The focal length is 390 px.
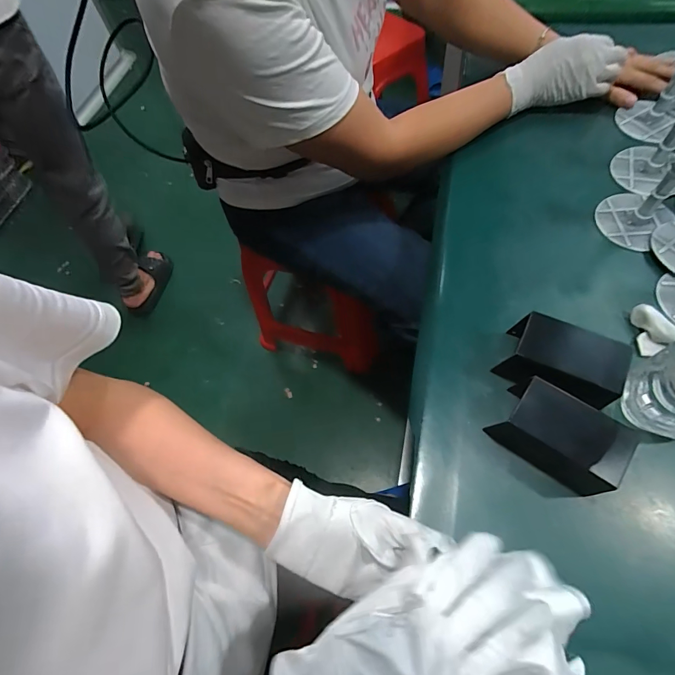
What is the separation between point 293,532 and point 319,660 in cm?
8.1

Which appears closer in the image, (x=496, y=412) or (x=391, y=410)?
(x=496, y=412)

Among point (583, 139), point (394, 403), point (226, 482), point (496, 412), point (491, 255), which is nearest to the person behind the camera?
point (226, 482)

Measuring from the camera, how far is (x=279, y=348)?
4.216 ft

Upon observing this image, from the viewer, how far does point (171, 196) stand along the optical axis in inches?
67.54

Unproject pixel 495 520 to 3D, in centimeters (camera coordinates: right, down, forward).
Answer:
(14.8, 17.1, 36.4)

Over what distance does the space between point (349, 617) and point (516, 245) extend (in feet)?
1.475

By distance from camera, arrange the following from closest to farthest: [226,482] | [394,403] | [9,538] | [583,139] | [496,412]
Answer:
[9,538], [226,482], [496,412], [583,139], [394,403]

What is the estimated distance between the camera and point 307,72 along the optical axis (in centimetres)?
42.5

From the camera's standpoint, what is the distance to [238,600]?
1.198ft

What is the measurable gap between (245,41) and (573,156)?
46.6 cm

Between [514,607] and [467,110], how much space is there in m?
0.621

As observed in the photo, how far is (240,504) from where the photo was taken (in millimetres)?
326

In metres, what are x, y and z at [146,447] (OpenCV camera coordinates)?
(-0.176, 0.101, 0.358)

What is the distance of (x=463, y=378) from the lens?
1.400 ft

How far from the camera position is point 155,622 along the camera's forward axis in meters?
0.257

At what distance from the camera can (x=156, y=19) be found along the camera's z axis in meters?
0.399

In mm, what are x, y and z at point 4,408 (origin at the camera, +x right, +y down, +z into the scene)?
(-167, 36, 195)

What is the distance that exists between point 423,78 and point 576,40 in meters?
0.991

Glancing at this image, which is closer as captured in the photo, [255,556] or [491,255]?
[255,556]

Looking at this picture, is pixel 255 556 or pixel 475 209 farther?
pixel 475 209

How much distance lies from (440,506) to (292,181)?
1.831ft

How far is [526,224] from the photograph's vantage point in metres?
0.512
